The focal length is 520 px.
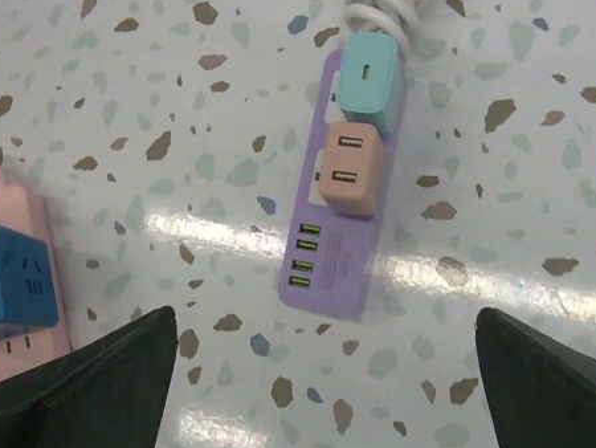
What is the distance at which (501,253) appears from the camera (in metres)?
0.306

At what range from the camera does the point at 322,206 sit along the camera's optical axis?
307 mm

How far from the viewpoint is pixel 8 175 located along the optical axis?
39.3 cm

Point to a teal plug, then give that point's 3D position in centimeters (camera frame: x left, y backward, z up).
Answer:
[370, 78], at (-3.7, -26.8, 7.3)

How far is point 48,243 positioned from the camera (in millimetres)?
377

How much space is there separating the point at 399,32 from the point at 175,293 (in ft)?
0.711

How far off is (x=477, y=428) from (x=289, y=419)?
0.375 feet

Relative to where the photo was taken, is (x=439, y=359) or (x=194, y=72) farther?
(x=194, y=72)

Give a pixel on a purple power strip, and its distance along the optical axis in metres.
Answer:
(333, 264), 0.300 metres

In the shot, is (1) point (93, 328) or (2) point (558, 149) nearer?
(2) point (558, 149)

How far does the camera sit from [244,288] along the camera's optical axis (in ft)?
1.126

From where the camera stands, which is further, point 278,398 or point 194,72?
point 194,72

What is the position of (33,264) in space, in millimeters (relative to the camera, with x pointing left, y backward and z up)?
(163, -329, -25)

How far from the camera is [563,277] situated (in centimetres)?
29.5

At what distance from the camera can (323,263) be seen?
301 mm

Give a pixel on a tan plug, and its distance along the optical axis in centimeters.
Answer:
(350, 171), 25.9 centimeters

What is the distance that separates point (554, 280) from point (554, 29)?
157 mm

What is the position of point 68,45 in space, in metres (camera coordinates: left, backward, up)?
(0.174, -0.413, 0.134)

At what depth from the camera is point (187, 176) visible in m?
0.368

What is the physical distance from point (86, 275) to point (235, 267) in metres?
0.111
